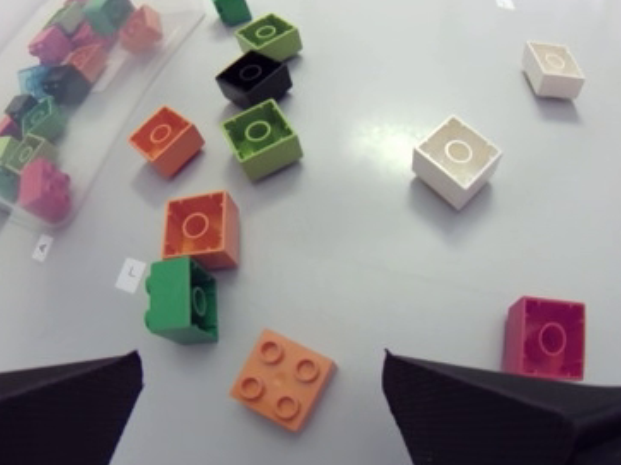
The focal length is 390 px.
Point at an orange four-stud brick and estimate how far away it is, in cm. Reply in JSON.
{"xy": [281, 382], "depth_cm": 14.5}
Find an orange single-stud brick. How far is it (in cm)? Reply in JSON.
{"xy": [204, 228], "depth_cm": 18.7}
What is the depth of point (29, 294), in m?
0.22
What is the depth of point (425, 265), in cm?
16.4
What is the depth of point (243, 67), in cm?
21.8
